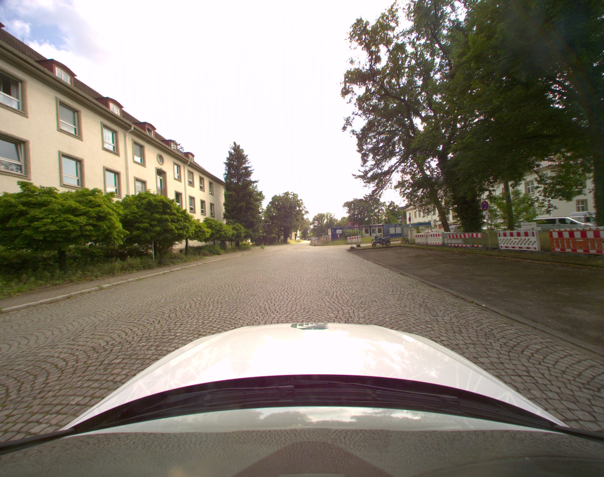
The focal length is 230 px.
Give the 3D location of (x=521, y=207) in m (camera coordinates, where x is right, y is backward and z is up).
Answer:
(22.67, -23.83, 3.08)

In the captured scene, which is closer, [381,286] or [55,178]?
[381,286]

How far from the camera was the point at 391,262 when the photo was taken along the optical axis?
12241 mm

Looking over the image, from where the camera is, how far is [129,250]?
17.6 metres

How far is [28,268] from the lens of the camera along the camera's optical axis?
37.5 feet

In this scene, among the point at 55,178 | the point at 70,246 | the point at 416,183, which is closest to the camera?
the point at 70,246

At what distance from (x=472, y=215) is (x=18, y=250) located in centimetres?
2859

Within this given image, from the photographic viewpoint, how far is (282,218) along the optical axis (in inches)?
2834

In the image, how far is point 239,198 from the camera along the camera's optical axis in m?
37.5

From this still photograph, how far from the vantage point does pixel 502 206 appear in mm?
24961

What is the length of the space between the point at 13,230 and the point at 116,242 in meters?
3.40

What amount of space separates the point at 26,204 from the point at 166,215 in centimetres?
654

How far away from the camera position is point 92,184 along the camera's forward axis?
54.2 feet

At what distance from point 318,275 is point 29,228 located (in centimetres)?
1146

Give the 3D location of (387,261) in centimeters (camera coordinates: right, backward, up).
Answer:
(452, -1262, -136)

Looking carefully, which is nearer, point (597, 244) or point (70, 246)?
point (597, 244)

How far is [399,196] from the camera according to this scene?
90.5 feet

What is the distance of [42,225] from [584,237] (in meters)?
21.0

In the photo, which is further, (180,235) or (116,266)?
(180,235)

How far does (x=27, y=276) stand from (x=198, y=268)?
23.0 feet

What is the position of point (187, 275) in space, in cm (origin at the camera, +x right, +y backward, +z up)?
(-587, -1116, -186)

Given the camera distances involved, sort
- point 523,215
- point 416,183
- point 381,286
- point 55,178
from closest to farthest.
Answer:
1. point 381,286
2. point 55,178
3. point 416,183
4. point 523,215

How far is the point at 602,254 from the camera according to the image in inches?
317
